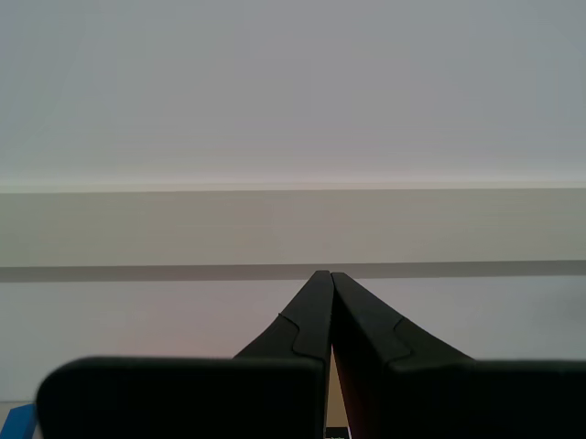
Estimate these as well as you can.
The z-distance from the camera to the point at 580,98 is 0.413 meters.
From the viewpoint of this photo, the point at 296,99 is 0.415 meters away.
The actual distance between the point at 296,99 and the point at 23,262 is close to 0.425 meters.
